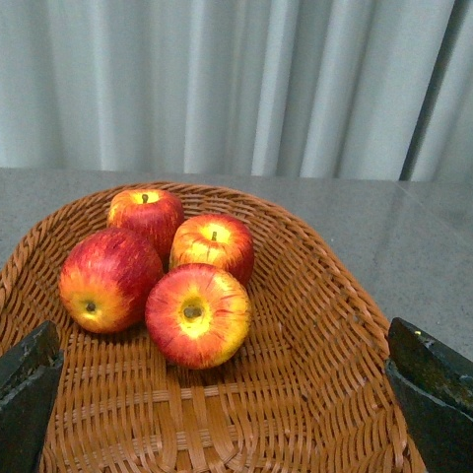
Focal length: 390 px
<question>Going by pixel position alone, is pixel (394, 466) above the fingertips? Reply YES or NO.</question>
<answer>NO.</answer>
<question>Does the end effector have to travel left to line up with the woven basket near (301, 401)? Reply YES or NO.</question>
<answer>NO.</answer>
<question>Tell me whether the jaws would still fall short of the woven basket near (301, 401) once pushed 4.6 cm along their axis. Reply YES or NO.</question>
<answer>YES.</answer>
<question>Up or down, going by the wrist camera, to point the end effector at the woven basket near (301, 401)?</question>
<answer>Down.</answer>
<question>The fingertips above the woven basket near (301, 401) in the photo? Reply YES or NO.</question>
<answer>YES.</answer>
